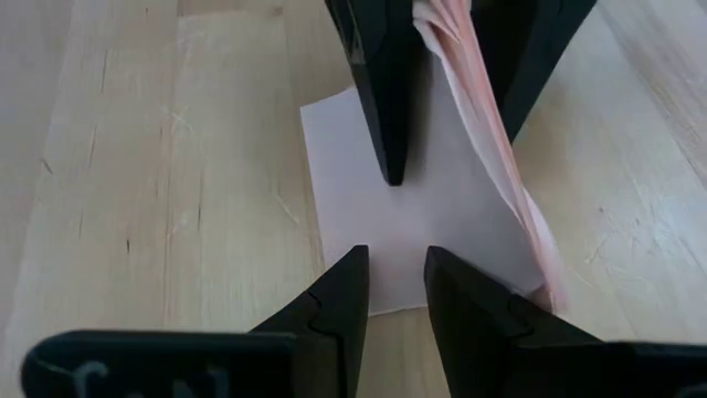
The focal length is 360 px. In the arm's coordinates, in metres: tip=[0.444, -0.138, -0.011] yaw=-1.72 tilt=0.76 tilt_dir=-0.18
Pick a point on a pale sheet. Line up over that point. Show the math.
Pale sheet: pixel (419, 221)
Where the gripper would land: (389, 265)
Gap right in the picture ≈ 0.008 m
Gap up in the picture ≈ 0.010 m
Picture right, in the arm's axes = (cos(yaw), sin(yaw)) = (cos(-1.72), sin(-1.72)) = (-0.149, -0.989)
Picture up, in the arm's axes = (-sin(yaw), cos(yaw)) = (0.989, -0.149)
Move = gap right × picture right + gap up × picture up = 0.008 × (-0.149, -0.989) + 0.010 × (0.989, -0.149) = (0.009, -0.009) m
Target = tip + move = (0.444, -0.138) + (0.009, -0.009) = (0.453, -0.147) m
Length of the move = √(0.009² + (-0.009)²) = 0.013 m
Lined up before the move (within 0.02 m)? 0.013 < 0.02, so yes
